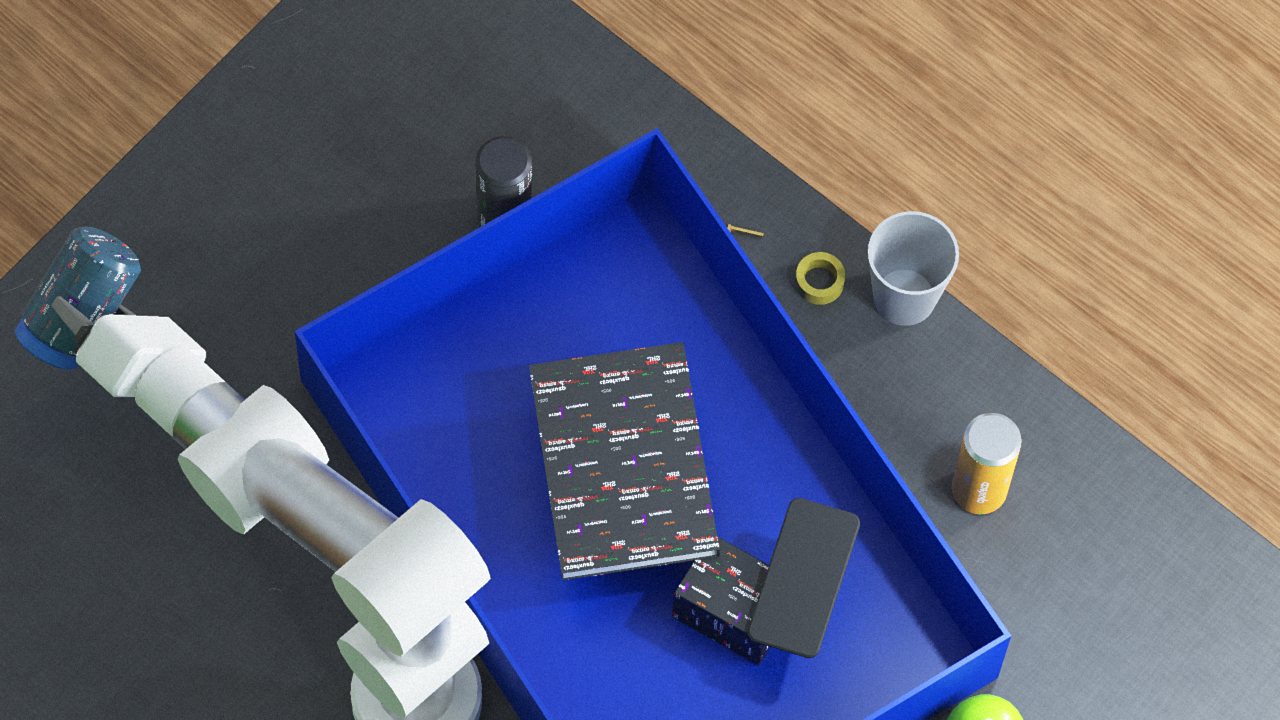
| point (975, 47) vs the cup seen at (910, 265) depth delta | 1.06 meters. |
| estimated depth of the can seen at (986, 463) | 4.02 meters. |
| the cup seen at (910, 265) distance from the book seen at (623, 461) | 0.37 meters. |
